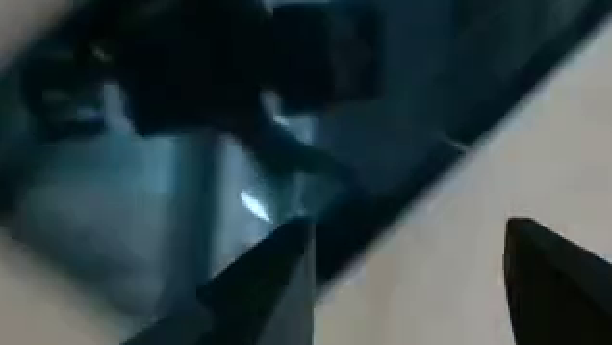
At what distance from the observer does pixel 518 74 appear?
19.0 cm

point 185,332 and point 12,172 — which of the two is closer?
point 185,332

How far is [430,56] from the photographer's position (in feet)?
0.60

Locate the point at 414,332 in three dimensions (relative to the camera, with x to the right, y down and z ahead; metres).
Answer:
(0.038, 0.055, 0.216)

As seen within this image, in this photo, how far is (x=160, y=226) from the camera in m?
0.19

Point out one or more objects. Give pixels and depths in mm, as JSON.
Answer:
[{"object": "dark glossy rectangular tablet", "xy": [308, 43], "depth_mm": 176}]

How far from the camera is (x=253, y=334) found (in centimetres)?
6.8

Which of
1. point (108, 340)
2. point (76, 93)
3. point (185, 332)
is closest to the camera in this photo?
point (185, 332)

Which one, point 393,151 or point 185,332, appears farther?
point 393,151

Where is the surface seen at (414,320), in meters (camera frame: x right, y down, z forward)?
(0.038, 0.051, 0.214)

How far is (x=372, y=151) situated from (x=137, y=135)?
0.07 meters

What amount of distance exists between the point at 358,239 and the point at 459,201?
0.04m

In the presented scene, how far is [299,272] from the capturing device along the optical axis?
8.6 centimetres

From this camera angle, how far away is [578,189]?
0.21 metres

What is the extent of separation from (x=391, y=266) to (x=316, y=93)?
64 mm

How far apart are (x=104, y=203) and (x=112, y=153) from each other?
1.5 centimetres

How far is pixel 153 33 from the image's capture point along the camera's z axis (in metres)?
0.17

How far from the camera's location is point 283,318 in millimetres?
79
